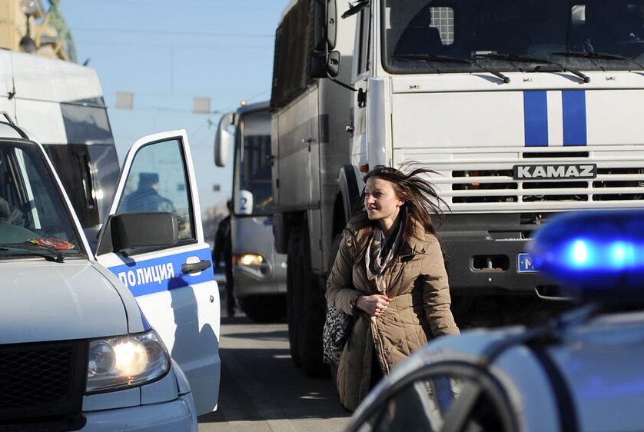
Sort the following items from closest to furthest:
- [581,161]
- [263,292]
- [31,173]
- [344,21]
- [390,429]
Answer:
[390,429], [31,173], [581,161], [344,21], [263,292]

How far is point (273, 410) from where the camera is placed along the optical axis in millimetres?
11085

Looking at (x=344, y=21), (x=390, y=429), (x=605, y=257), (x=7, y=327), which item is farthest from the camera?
(x=344, y=21)

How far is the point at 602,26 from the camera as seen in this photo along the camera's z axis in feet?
33.6

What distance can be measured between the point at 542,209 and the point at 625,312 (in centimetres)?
757

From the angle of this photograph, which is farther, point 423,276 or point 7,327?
point 423,276

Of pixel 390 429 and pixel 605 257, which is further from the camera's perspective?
pixel 390 429

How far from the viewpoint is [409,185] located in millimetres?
7079

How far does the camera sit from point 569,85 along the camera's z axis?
32.7 ft

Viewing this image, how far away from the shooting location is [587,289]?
213 cm

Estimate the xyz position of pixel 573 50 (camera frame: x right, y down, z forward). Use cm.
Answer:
(173, -114, 1015)

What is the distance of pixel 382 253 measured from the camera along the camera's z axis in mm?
6971

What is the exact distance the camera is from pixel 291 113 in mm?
14410

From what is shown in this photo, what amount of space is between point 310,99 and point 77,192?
7.24 ft

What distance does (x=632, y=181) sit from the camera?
32.9 feet

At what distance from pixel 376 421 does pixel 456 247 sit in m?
7.23

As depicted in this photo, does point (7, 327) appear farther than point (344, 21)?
No

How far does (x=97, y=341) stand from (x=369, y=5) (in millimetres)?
5772

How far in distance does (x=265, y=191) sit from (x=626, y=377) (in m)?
20.8

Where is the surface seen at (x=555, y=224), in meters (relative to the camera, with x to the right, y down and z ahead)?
(0.35, 0.01, 2.20)

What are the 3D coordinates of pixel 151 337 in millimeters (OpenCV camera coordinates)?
(-629, 448, 5334)

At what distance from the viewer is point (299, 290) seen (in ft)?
44.3

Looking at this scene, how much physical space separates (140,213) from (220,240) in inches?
707
